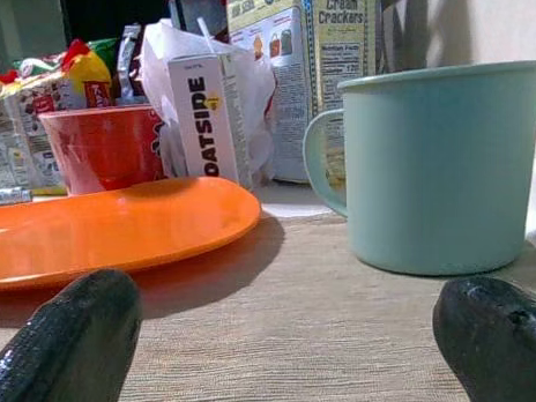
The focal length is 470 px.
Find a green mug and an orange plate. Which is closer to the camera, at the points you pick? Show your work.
Green mug: pixel (440, 141), depth ~ 17.6 cm
Orange plate: pixel (39, 229), depth ~ 32.7 cm
Compare the depths: 17.6 < 32.7
Closer to the camera: green mug
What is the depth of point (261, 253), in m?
0.24
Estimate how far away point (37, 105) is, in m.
0.48
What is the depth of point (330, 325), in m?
0.16
